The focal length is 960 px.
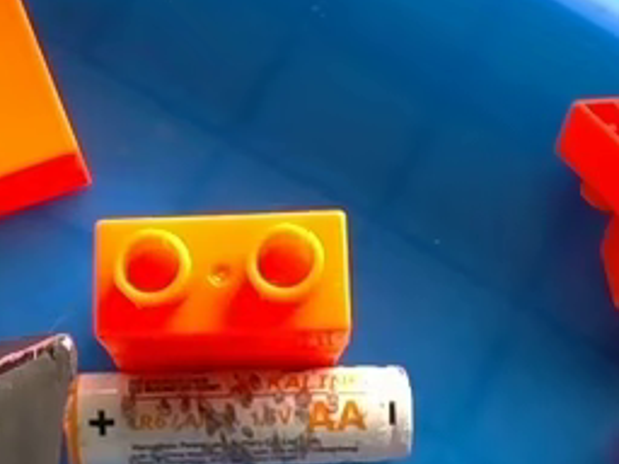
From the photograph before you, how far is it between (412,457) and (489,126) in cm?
5.7

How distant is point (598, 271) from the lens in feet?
0.520

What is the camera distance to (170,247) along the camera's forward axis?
0.397 feet

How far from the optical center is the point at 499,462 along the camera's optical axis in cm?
14.7

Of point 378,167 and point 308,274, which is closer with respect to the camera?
point 308,274

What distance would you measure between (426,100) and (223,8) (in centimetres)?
3.7

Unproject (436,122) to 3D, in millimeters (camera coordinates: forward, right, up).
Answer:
(163, 21, 18)

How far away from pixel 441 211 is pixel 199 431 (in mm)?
55

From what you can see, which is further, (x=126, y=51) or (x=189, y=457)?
(x=126, y=51)

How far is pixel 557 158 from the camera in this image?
0.163 metres

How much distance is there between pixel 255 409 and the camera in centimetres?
13.3

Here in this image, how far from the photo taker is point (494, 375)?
0.151m

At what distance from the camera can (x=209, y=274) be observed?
12.3 centimetres

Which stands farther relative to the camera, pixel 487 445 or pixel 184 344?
pixel 487 445

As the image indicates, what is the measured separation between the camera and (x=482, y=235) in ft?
0.519

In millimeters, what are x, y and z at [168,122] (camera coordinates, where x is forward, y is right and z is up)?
(157, -23, 17)

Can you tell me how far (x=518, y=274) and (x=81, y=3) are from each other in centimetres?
8.4

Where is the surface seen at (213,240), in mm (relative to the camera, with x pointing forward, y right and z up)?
(123, -12, -1)

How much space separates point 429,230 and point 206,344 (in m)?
0.049

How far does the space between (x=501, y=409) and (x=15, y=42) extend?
0.092m

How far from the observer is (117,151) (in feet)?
0.504
